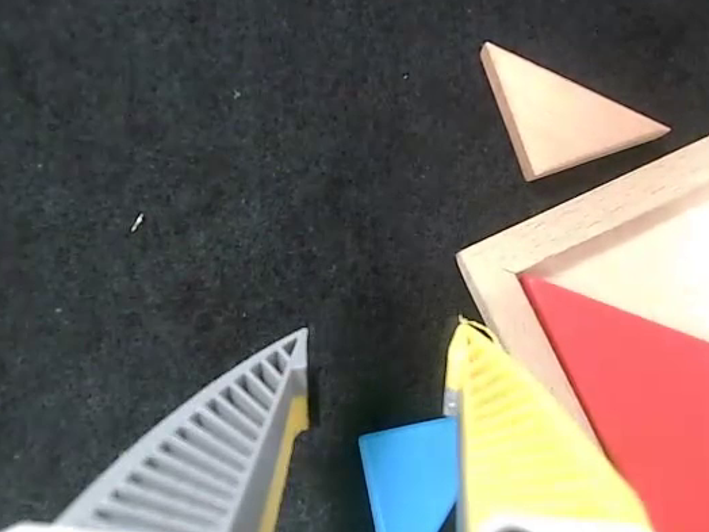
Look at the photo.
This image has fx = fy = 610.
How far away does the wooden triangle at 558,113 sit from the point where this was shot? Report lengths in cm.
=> 14.8 centimetres.
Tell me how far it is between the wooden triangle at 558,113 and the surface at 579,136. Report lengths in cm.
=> 0.8 centimetres.
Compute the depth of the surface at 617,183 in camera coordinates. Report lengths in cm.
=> 15.0 centimetres.
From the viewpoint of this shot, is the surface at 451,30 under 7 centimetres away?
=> Nope.
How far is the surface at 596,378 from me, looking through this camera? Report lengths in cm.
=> 12.8 centimetres.
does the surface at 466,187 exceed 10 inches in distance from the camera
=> Nope.
